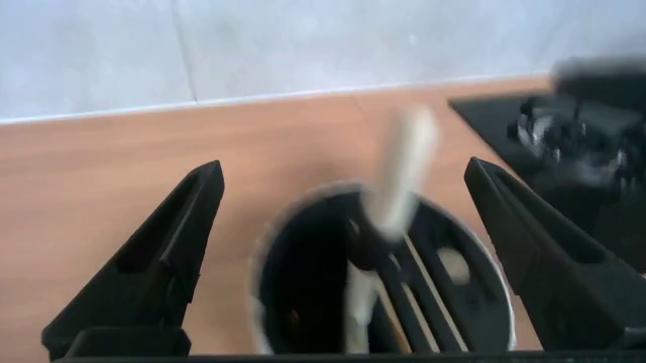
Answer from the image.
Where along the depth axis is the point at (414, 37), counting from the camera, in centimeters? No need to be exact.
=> roughly 68 cm
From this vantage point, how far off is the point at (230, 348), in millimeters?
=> roughly 326 mm
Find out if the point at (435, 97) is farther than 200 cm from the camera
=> no
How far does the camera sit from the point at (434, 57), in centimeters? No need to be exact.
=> roughly 73 cm
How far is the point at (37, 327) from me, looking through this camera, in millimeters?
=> roughly 319 mm
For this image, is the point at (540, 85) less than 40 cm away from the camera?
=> no
